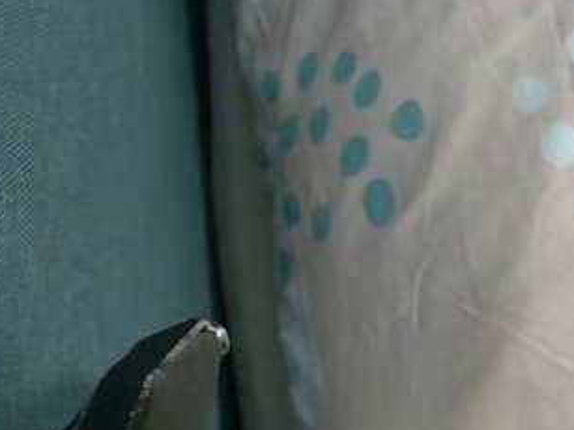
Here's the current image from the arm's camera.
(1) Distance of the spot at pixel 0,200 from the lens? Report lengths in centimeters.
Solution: 16.7
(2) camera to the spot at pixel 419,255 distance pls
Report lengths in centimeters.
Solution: 24.5
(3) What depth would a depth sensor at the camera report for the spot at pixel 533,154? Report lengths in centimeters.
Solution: 23.4
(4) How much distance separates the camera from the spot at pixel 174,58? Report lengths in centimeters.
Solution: 34.8
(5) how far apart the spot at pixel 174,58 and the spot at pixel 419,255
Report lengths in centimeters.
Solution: 15.9
